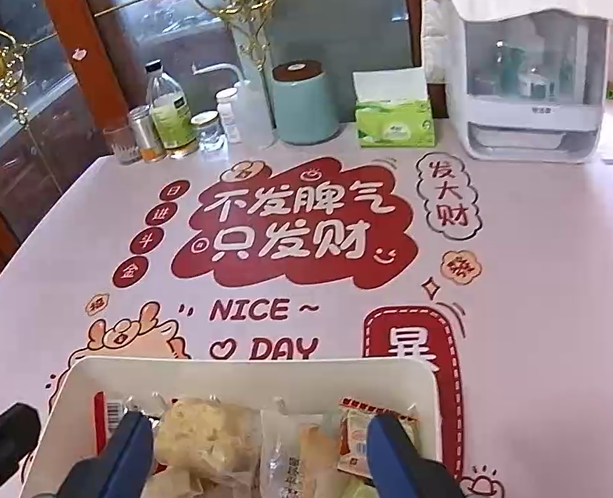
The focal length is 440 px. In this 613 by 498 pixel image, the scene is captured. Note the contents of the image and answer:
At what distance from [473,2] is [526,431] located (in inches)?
19.95

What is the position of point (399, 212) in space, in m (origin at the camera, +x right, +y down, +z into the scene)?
(0.125, -0.050, 0.576)

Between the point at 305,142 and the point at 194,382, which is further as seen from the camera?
the point at 305,142

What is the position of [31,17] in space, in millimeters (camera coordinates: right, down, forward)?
(-590, -552, 740)

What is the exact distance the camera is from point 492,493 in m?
0.289

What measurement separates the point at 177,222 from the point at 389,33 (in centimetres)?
50.9

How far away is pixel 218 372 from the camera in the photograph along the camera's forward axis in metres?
0.338

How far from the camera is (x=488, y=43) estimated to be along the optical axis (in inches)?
21.07

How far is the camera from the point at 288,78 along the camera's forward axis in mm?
695

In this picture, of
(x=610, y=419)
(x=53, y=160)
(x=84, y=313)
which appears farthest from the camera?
(x=53, y=160)

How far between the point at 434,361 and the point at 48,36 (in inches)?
38.88

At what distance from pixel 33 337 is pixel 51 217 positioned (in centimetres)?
32.9

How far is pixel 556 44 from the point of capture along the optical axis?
509 mm

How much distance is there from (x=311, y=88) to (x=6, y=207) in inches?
41.58

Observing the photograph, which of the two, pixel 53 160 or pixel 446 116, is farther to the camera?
pixel 53 160

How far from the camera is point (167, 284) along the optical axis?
0.538m

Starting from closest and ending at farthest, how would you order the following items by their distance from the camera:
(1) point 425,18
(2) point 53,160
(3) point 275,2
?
1. (1) point 425,18
2. (3) point 275,2
3. (2) point 53,160

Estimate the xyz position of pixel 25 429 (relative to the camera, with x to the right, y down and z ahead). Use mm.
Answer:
(-96, 60, 117)

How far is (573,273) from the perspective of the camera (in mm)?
449

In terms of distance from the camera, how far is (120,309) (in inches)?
20.32

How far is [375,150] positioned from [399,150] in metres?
0.042

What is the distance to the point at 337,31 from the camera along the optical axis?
0.737m

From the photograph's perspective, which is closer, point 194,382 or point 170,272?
point 194,382
